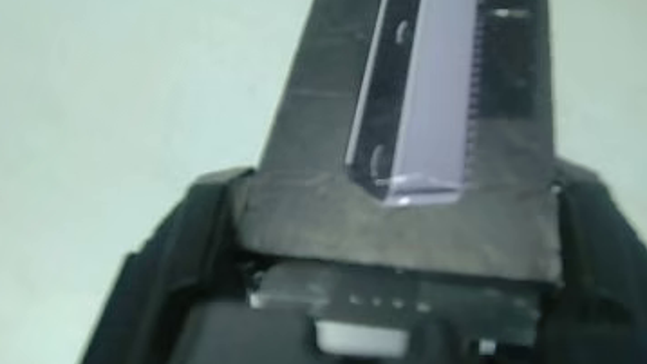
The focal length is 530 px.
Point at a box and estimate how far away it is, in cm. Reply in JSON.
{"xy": [407, 160], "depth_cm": 9.6}
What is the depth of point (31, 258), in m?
0.205
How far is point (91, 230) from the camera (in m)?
0.218
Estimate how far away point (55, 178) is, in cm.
22.8
